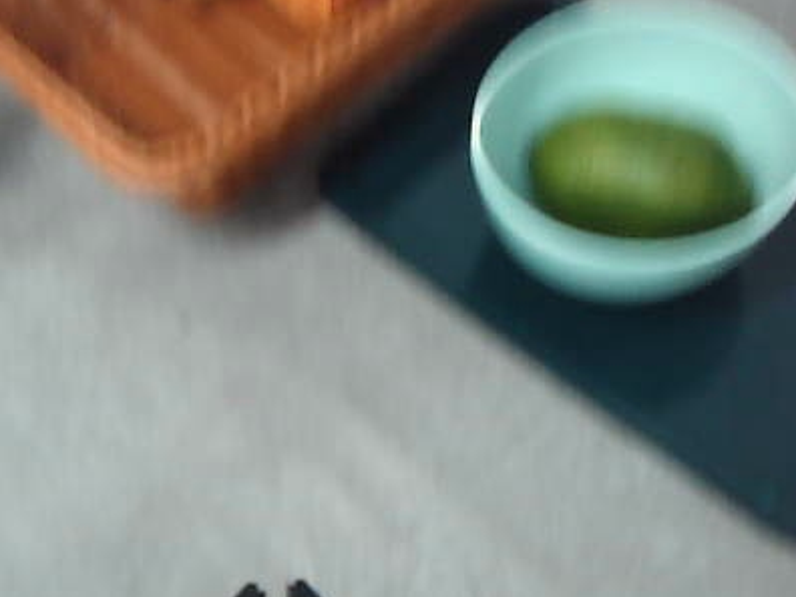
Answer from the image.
[request] Is the pixel column number of the avocado lower than that of the image's centre column?
Options: no | yes
[reply] no
[request] To tow the dark tray at (758, 378) toward the nearer side edge of the picture, do you pull it right?
Options: no | yes
[reply] yes
